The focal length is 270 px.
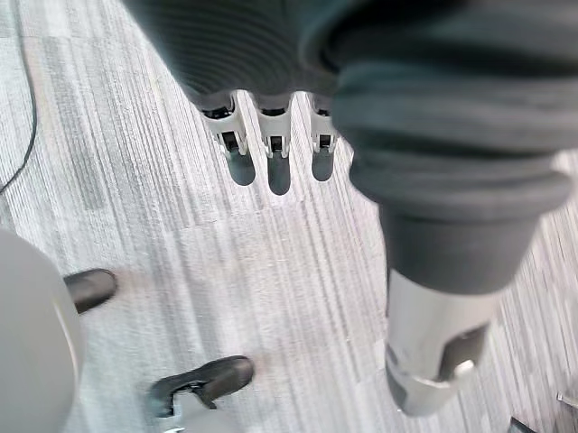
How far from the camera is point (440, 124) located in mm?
47

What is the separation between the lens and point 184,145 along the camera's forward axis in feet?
1.81

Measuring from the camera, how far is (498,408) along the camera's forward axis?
906 mm

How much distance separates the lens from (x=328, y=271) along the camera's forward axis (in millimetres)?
653

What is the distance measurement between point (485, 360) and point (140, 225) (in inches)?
42.32

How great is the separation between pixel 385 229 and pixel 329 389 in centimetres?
67.8

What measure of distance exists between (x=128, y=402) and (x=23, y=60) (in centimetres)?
62.1

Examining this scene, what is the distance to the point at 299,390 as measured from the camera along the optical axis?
0.60 metres

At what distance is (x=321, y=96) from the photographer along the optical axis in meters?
0.08

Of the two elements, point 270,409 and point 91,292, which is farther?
point 270,409

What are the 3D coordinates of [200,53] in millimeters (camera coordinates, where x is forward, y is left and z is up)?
(66, 23, 41)

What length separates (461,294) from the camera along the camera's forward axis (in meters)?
0.06

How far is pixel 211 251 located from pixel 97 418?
32.9cm

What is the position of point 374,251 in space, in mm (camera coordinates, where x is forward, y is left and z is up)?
(720, -204, -72)

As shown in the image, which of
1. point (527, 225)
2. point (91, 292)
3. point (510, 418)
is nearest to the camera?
point (527, 225)

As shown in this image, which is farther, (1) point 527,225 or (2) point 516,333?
(2) point 516,333

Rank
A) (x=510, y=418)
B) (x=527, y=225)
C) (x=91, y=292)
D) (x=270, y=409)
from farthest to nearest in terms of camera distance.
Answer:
(x=510, y=418) > (x=270, y=409) > (x=91, y=292) > (x=527, y=225)

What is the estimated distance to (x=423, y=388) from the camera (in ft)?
0.26

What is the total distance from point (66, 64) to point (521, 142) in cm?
69.3

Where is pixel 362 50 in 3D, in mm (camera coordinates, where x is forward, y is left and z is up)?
(48, -12, 31)

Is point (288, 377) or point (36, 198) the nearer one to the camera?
point (36, 198)

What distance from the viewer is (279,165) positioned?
0.520 ft

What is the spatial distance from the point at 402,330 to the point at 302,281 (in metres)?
0.56
